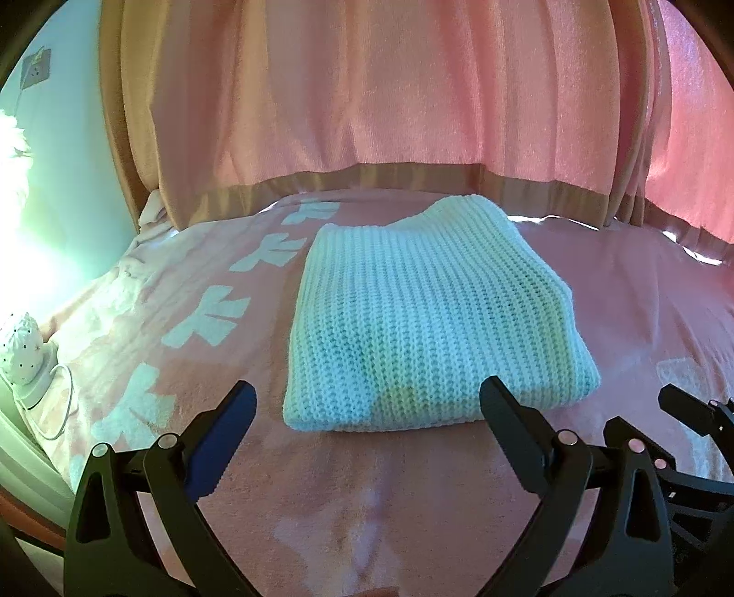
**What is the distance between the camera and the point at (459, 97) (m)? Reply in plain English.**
Measured from the camera, the point at (459, 97) is 0.377 m away.

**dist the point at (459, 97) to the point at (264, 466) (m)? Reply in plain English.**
From the point at (459, 97) to the point at (264, 466) it is 0.559 m.

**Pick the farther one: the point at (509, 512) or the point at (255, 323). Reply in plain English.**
Depth comparison of the point at (509, 512) and the point at (255, 323): the farther is the point at (255, 323).

